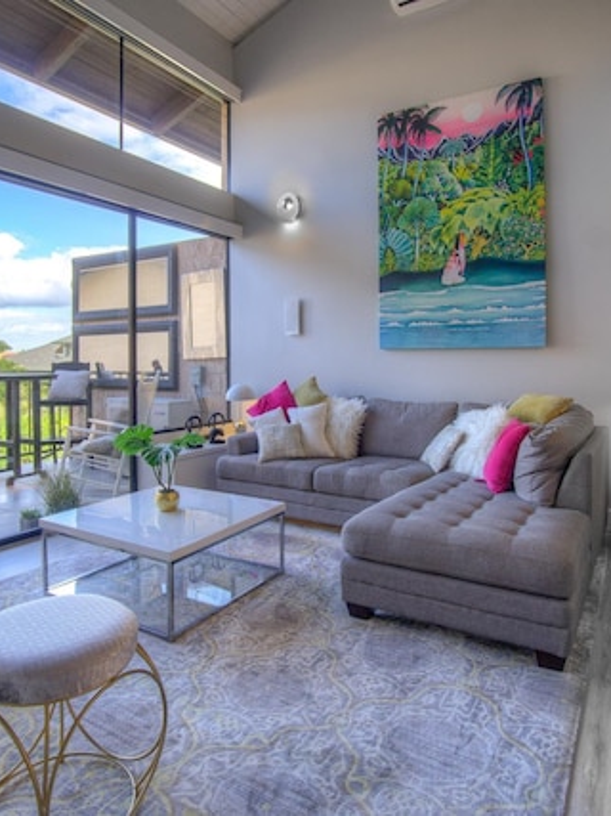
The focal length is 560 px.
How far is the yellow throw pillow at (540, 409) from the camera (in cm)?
347.9
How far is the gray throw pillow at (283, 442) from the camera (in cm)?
424.2
